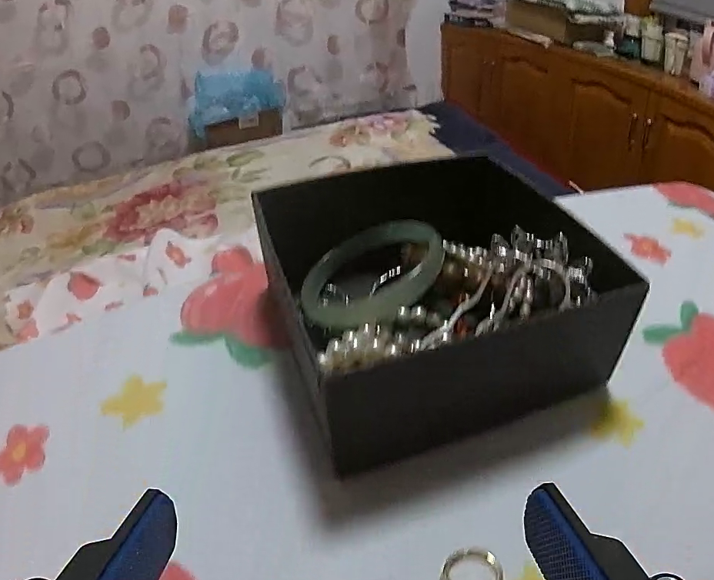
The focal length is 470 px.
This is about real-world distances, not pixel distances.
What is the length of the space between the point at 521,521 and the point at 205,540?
11.2 centimetres

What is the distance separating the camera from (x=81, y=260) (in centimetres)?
87.0

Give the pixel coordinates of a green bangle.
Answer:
(372, 271)

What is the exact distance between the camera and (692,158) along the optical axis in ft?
3.524

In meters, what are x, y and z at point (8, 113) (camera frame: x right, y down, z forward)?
(-1.372, -0.777, 1.427)

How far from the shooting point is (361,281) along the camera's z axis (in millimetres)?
250

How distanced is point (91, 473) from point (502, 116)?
2007mm

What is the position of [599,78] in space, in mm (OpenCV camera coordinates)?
(789, -732, 1309)

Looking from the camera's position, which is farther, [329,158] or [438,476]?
[329,158]

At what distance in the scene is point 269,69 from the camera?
184.5cm

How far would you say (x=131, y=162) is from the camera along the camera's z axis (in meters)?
1.800

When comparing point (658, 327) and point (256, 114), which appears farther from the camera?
point (256, 114)

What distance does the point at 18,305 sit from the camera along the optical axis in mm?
668

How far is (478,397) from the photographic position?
0.511ft

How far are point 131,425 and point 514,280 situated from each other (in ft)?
0.581

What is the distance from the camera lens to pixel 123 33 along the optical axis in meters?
1.498

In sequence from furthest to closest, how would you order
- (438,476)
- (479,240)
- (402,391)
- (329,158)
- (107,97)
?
(107,97) > (329,158) > (479,240) > (438,476) > (402,391)

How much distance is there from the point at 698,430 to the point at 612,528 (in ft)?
0.236

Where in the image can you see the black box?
[453,333]
